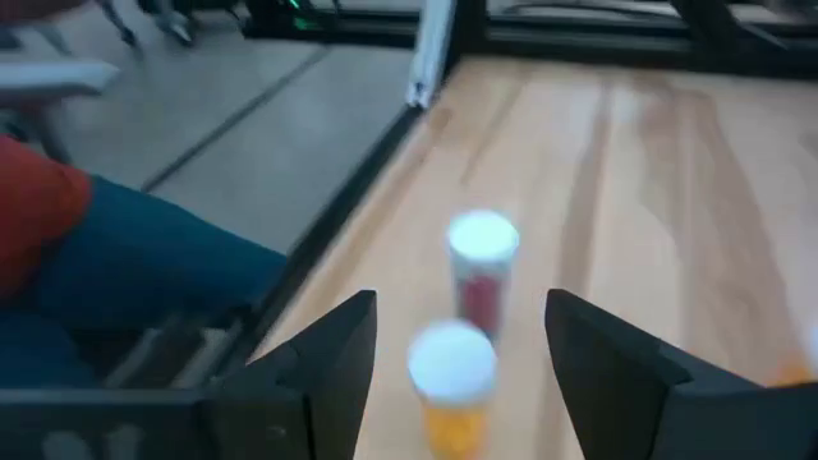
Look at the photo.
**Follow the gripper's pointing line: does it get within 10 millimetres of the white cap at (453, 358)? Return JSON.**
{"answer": false}

